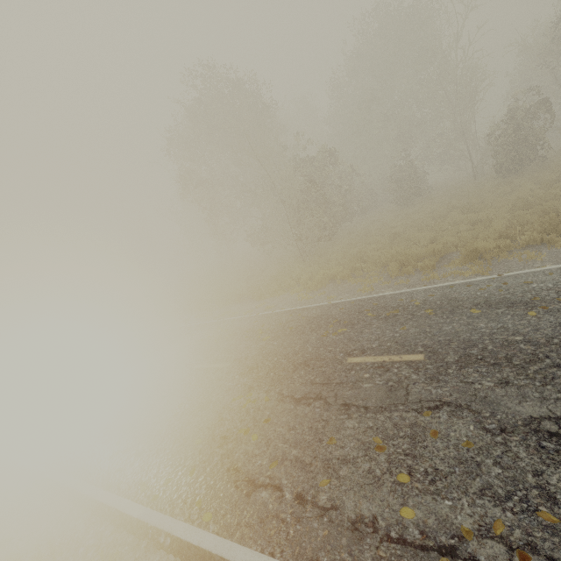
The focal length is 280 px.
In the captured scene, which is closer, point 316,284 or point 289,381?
point 289,381

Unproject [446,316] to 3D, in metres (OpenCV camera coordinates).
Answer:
(3.73, 0.82, 6.29)

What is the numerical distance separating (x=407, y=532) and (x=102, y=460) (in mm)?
6193

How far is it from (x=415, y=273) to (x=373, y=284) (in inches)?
56.7

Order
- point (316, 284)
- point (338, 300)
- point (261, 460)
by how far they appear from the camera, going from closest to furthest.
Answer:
point (261, 460) < point (338, 300) < point (316, 284)

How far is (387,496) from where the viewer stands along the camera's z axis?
3.34 m

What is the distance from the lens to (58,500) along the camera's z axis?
18.4 ft

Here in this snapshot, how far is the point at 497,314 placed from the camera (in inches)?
225

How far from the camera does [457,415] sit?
394 centimetres

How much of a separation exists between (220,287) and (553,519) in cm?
1823

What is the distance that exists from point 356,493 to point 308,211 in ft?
53.0

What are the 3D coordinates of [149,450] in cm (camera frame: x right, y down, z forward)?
(-270, 350, 579)

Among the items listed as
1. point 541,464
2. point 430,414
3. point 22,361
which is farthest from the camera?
point 22,361

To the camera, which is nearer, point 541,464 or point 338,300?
point 541,464

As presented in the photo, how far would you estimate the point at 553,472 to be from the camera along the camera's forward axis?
296cm

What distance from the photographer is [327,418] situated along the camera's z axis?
477 cm

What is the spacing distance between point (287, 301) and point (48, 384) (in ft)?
29.7

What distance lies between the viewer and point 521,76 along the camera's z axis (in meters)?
28.1

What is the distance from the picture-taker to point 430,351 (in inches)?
211

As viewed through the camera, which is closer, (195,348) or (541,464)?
(541,464)

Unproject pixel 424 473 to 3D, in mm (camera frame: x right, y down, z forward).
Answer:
(1757, 2355, 3418)

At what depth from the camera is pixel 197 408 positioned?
6473 millimetres
